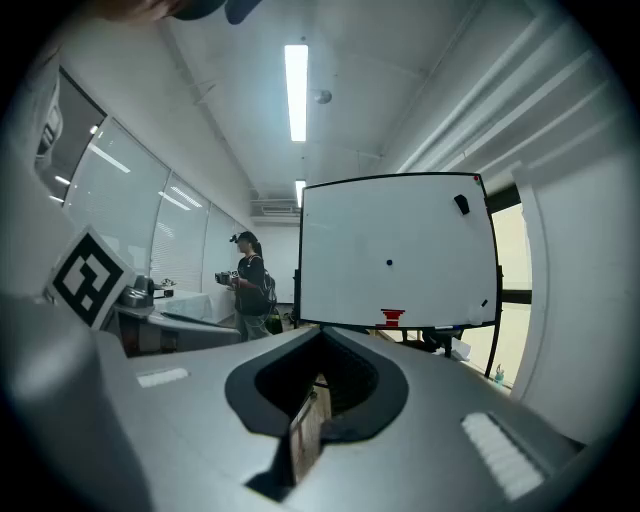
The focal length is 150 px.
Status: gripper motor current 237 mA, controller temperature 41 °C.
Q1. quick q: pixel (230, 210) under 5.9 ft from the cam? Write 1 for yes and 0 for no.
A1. 0

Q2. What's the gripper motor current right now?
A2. The gripper motor current is 237 mA.

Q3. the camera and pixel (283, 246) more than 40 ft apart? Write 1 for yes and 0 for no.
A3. 0

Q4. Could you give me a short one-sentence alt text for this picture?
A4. A fisheye view past a gripper shows a bright room with a whiteboard and a person standing near the windows.

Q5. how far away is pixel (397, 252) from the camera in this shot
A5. approximately 2.5 ft

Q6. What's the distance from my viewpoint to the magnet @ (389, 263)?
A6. approximately 2.6 ft

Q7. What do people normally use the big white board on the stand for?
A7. Writing and drawing with markers

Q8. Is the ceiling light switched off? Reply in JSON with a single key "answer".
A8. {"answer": "no"}

